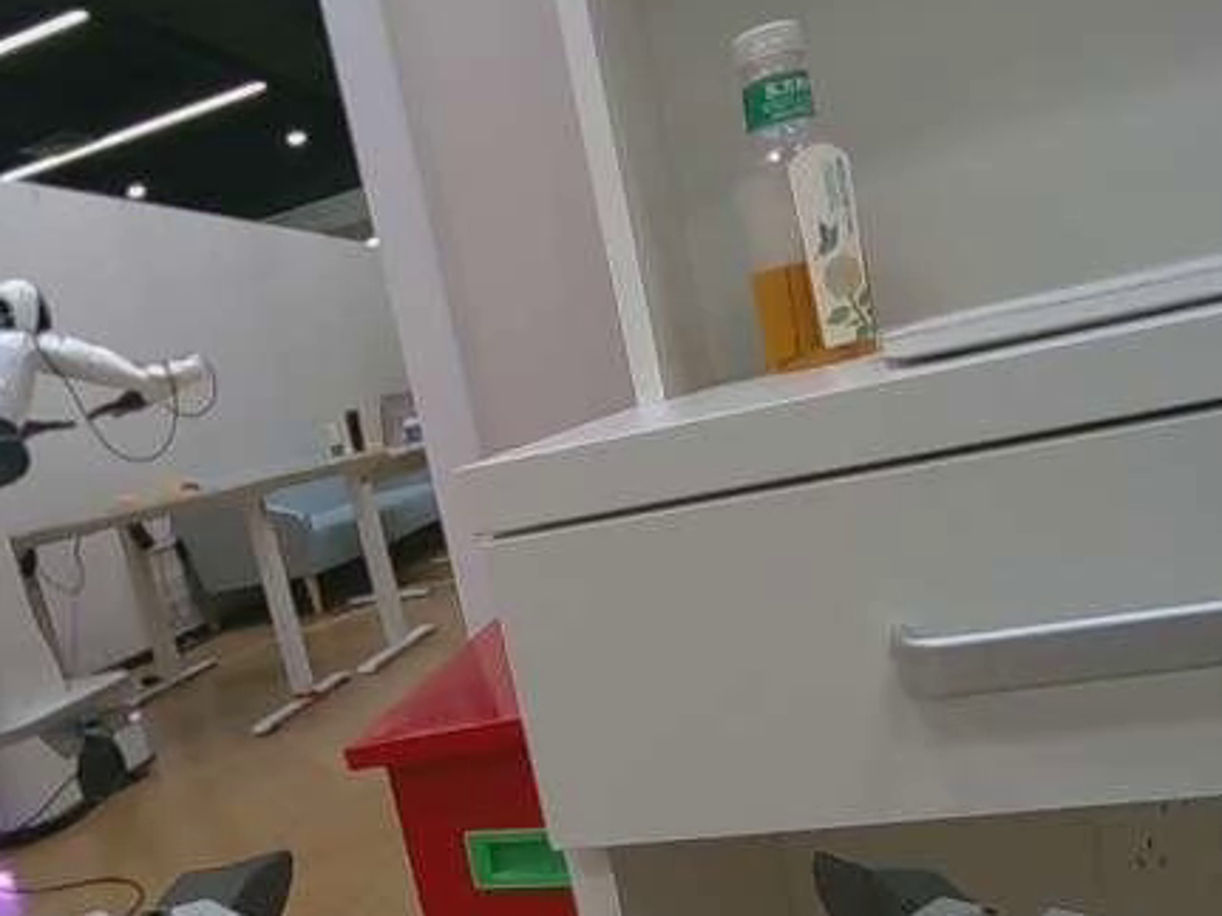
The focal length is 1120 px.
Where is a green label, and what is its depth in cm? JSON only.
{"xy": [781, 97], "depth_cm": 64.8}
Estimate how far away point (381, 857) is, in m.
2.028
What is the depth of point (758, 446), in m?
0.359
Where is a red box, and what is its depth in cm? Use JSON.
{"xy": [452, 750], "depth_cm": 65.7}
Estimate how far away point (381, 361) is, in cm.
682.1
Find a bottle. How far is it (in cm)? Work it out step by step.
Pixel: (812, 290)
Edges: (738, 203), (852, 184)
Apparent span = sqrt((852 - 738)**2 + (203 - 184)**2) = 116 px
True span ~ 6.6 cm
Depth = focal length * true span / apparent span = 1120 * 6.6 / 116 = 63.7 cm
